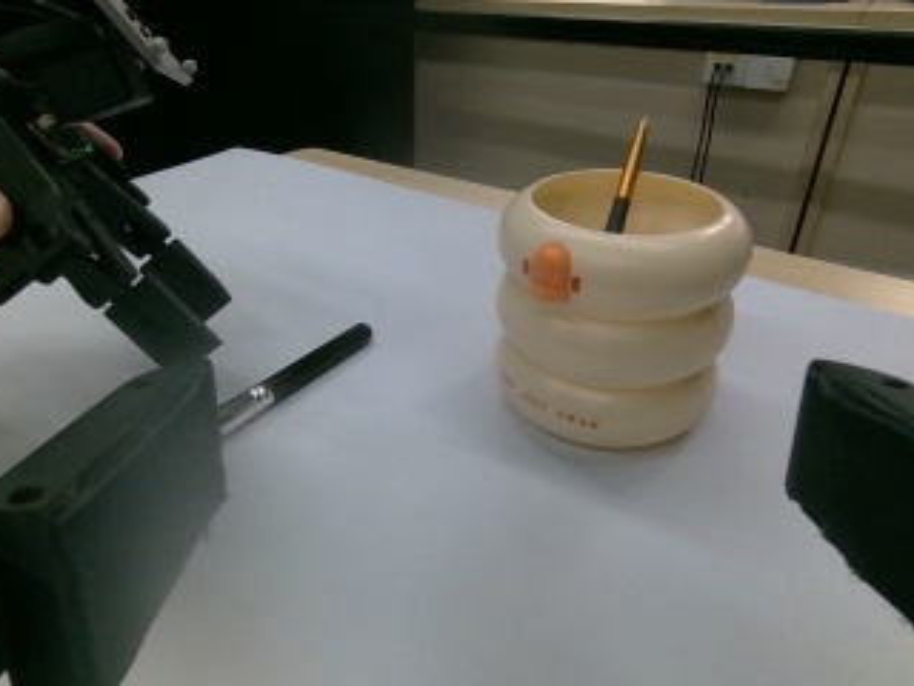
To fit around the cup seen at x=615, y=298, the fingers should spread 95 millimeters.
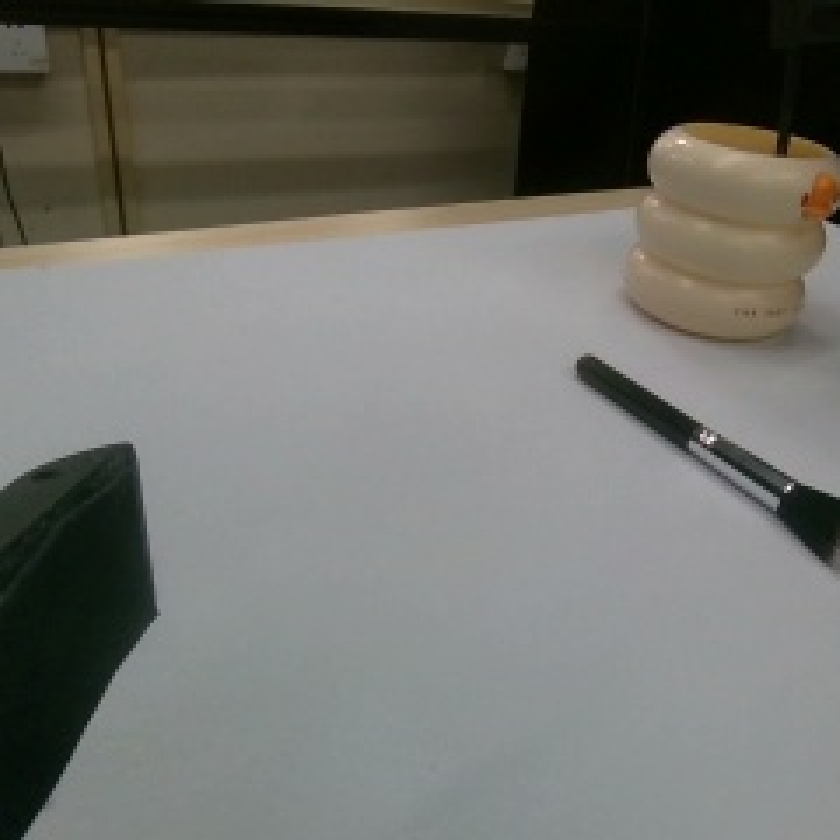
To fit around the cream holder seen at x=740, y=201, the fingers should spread 95 millimeters.
